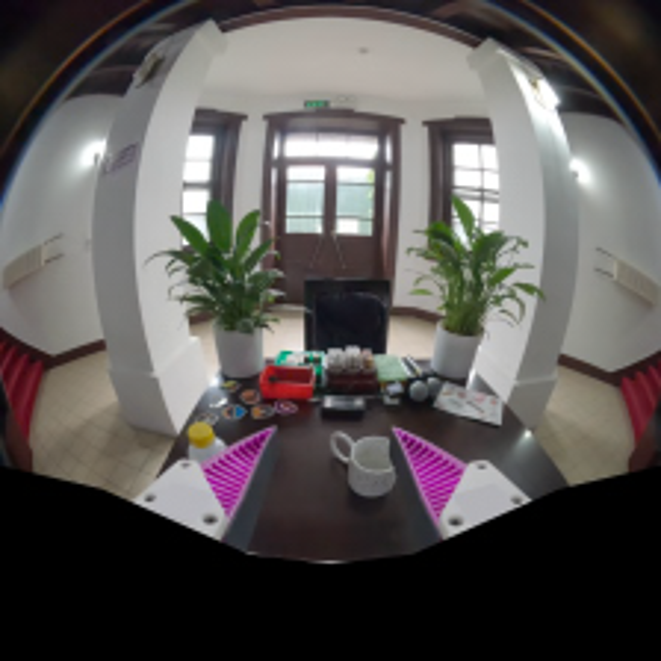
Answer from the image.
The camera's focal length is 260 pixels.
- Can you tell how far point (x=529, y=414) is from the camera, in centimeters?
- 125.6cm
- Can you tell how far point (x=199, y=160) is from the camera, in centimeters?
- 262.1cm
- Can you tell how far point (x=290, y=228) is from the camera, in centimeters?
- 366.8cm
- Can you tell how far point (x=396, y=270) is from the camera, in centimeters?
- 345.2cm
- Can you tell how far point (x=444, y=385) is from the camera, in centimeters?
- 74.6cm
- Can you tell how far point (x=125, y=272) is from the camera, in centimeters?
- 96.7cm
